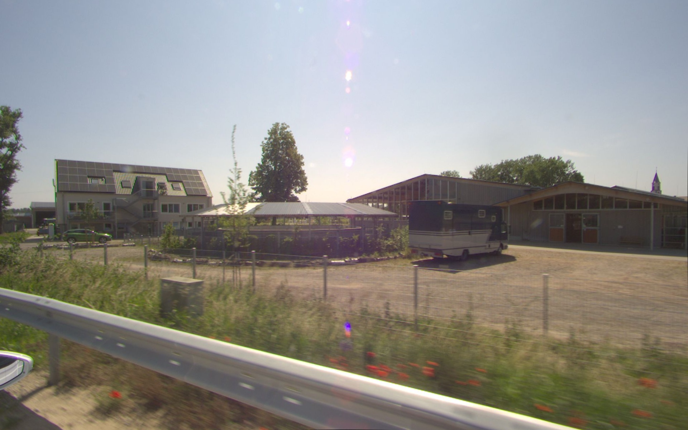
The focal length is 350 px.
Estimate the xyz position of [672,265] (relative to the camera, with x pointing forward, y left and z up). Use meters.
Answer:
(20.70, -19.31, -2.50)

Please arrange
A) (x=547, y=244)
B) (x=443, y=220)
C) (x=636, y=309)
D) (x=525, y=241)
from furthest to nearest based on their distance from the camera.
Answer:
1. (x=525, y=241)
2. (x=547, y=244)
3. (x=443, y=220)
4. (x=636, y=309)

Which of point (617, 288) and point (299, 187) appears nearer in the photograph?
point (617, 288)

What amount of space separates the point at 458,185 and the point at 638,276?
1004 inches

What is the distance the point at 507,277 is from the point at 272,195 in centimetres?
3366

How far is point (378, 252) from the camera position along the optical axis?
948 inches

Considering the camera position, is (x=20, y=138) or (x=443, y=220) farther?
(x=20, y=138)

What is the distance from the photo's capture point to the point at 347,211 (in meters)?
25.1

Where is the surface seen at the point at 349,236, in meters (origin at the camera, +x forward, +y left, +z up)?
(28.37, -0.43, -1.14)

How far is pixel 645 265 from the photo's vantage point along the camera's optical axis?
20.8 m

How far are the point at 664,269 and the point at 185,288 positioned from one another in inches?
958

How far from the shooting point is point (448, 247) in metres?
20.9

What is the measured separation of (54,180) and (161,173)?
536 inches

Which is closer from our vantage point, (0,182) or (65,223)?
(65,223)

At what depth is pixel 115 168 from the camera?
172 ft

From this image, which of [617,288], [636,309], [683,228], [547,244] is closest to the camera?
[636,309]

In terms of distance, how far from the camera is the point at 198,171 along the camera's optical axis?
199 ft

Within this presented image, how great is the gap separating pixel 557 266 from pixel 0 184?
66.9m

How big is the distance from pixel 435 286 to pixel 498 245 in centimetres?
1246

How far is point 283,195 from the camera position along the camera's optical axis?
45.6 metres

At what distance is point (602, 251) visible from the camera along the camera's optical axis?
27.1 metres

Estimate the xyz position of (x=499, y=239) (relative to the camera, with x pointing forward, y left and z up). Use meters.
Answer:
(24.87, -10.94, -1.23)

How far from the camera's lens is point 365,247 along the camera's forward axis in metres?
24.0
